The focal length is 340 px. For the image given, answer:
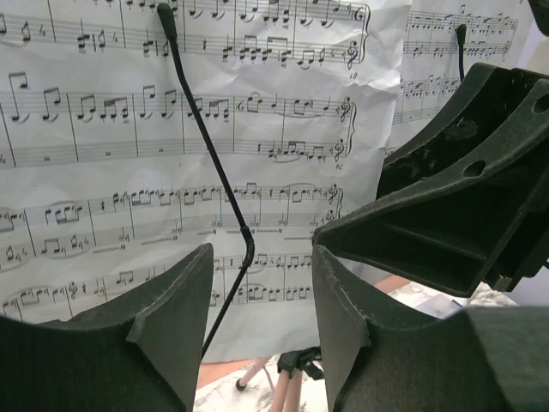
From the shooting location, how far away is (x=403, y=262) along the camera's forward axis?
0.563ft

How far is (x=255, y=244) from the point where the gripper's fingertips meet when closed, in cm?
3.8

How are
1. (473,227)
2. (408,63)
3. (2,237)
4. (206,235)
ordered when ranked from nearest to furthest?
(2,237) < (473,227) < (206,235) < (408,63)

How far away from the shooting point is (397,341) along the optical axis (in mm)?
44

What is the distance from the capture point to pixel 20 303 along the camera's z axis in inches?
5.74

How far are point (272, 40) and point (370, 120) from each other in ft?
0.202

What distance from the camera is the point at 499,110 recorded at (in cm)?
16.6

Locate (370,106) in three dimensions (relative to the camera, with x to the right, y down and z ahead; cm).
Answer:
(4.7, -5.2, 16.8)

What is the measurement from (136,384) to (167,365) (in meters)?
0.018

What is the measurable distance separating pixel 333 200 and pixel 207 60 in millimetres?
95

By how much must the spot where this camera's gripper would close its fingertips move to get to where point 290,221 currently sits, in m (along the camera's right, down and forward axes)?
(0.014, -0.013, 0.037)

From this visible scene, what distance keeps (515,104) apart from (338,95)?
85mm

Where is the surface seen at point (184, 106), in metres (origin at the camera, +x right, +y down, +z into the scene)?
(-0.042, -0.048, 0.154)

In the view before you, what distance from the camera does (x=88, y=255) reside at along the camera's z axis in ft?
0.505

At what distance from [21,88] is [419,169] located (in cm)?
18.2

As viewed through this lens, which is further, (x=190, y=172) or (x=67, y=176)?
(x=190, y=172)

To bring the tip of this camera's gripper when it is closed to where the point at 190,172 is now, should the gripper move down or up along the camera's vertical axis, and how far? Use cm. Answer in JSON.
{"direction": "up", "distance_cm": 3.7}

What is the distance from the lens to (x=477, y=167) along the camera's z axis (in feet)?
0.467

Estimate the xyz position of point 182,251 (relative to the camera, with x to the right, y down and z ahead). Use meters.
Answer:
(-0.050, 0.021, 0.176)

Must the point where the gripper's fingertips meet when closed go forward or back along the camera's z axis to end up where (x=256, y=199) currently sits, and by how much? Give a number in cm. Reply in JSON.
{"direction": "forward", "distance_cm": 3.0}

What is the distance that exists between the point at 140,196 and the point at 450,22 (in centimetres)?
24.0

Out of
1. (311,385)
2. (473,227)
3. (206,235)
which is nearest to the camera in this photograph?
(473,227)

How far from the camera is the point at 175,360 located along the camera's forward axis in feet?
0.300

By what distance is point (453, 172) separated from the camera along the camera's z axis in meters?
0.148

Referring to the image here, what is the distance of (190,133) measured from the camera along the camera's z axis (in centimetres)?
15.9

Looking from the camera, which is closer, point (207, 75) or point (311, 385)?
point (207, 75)

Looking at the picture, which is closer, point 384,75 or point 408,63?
point 384,75
